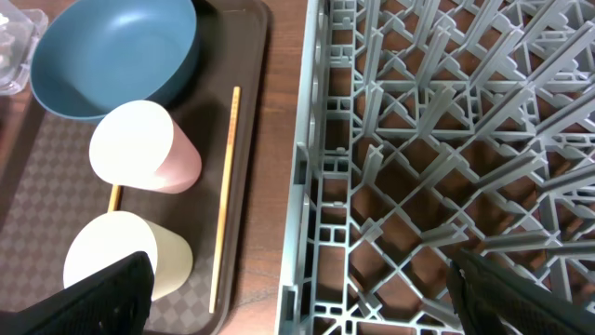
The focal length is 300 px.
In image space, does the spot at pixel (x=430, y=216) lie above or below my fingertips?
above
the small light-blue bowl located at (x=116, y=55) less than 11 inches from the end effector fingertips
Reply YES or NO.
NO
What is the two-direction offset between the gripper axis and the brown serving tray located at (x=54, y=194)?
left: 11.0 inches / down: 4.1 inches
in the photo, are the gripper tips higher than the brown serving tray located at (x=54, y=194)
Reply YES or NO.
NO
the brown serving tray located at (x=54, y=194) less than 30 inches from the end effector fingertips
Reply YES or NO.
YES
